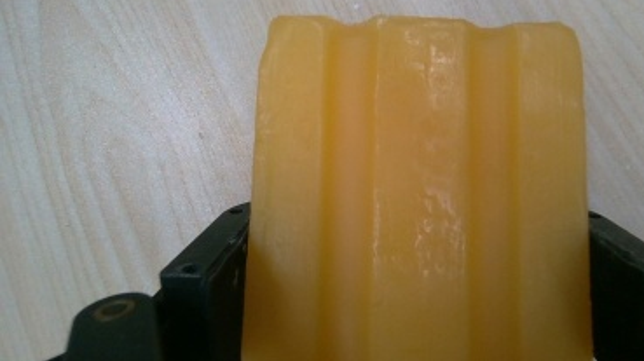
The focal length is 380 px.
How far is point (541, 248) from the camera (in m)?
0.066
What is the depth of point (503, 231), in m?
0.066
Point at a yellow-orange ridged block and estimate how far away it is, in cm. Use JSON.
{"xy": [417, 297], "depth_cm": 6.4}
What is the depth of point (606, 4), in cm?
11.5
